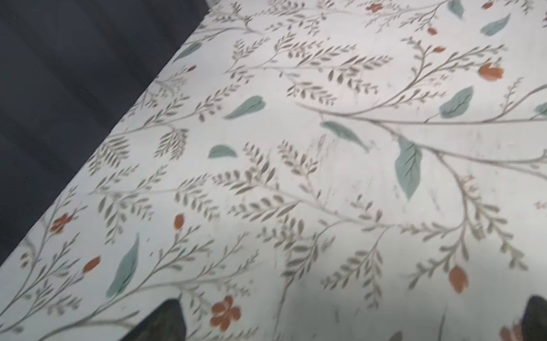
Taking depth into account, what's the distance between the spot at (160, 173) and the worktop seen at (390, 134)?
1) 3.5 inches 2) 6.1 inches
2
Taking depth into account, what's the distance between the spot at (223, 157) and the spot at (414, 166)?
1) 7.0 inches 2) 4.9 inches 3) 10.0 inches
2
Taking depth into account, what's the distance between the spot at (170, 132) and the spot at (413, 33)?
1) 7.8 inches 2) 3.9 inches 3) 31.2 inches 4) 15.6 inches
1
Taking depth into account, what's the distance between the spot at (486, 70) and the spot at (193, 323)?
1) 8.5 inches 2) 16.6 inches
1
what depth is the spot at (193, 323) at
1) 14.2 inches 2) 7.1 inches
2
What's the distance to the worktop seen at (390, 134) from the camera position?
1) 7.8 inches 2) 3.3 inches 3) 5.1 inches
1
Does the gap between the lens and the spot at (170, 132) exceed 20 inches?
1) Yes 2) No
2
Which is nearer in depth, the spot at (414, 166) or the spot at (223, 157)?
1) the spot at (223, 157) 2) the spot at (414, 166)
2
